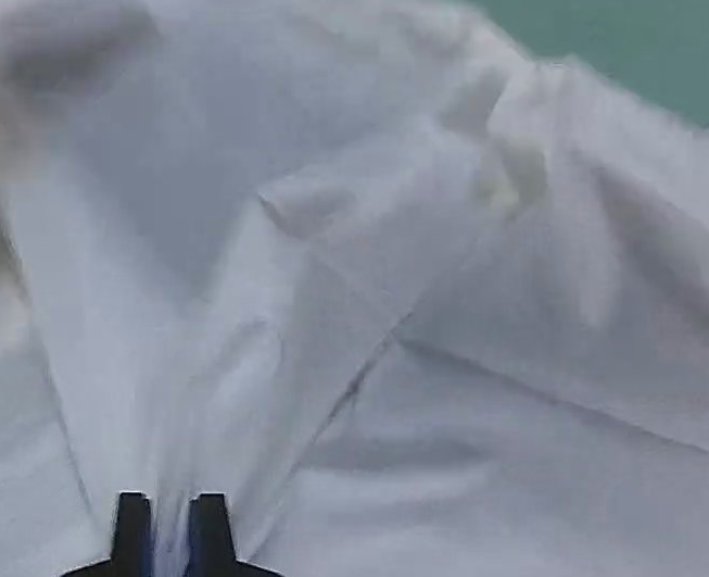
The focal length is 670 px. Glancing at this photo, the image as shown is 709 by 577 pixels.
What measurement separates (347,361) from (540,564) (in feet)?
0.207

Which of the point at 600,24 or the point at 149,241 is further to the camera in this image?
the point at 600,24

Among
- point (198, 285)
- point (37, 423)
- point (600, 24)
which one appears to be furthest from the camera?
point (600, 24)

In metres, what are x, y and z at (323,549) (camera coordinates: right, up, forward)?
(-0.004, -0.050, 0.124)

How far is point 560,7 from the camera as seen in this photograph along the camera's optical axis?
321mm

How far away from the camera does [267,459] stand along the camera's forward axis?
5.11 inches

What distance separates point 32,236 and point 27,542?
0.083 metres

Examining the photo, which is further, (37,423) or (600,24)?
(600,24)

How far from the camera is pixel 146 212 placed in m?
0.174

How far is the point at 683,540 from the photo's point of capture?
0.479ft

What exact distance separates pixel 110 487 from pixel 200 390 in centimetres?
2.8

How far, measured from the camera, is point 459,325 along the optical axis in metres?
0.168

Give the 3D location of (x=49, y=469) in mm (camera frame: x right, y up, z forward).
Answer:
(-60, -37, 121)

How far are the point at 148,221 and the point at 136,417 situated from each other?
6.2 centimetres

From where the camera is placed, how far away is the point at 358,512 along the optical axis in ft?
0.431

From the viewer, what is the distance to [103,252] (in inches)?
6.24

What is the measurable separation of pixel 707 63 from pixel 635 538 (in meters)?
0.279

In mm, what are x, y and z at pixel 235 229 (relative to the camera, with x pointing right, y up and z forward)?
(-31, 16, 175)

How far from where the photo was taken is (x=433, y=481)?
0.460 ft

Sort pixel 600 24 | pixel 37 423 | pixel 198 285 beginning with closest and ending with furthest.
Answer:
pixel 37 423 → pixel 198 285 → pixel 600 24

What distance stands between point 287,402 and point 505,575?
6.0 cm

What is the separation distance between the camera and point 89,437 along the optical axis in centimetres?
12.7
